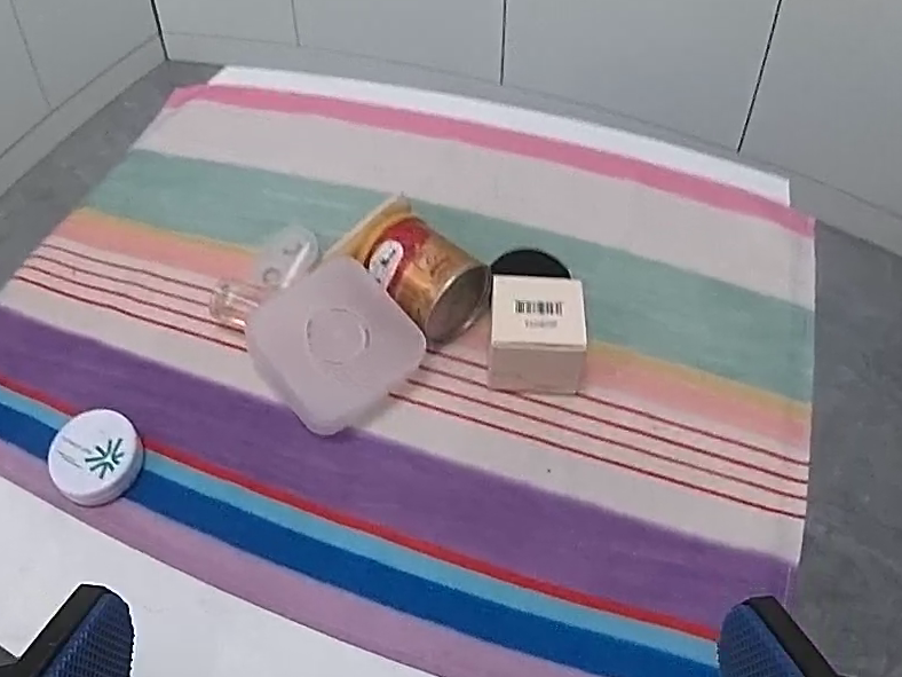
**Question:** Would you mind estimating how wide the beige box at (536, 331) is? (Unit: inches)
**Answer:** 2.0 in

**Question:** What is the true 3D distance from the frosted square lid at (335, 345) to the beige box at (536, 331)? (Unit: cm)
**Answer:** 10.7 cm

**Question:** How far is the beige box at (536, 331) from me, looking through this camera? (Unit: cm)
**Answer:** 36.7 cm

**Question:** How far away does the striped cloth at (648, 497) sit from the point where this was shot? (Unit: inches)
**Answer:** 14.1 in

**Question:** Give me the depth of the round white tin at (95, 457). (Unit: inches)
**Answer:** 14.2 in

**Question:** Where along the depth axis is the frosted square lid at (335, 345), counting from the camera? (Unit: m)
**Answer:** 0.380 m

